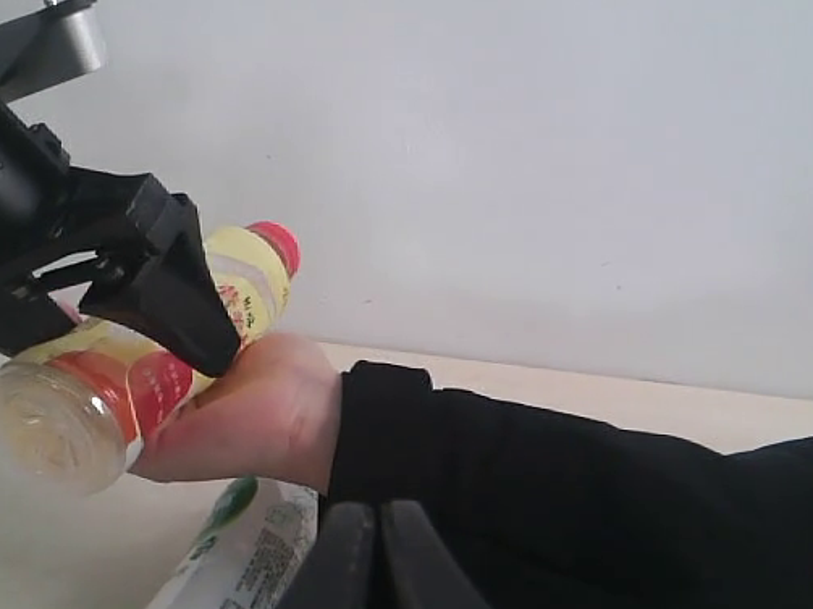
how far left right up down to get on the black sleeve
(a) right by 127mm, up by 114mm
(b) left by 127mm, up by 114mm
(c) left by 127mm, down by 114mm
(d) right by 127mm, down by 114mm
d
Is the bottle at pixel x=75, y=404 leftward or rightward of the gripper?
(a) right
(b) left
b
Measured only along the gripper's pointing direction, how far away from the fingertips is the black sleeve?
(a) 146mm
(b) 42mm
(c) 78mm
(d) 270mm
a
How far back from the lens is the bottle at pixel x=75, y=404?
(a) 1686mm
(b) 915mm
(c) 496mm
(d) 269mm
d
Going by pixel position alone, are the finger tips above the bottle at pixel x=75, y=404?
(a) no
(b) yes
a
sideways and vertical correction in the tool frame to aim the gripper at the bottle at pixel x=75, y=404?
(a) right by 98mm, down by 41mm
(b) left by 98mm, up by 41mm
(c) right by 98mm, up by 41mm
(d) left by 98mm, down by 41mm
d
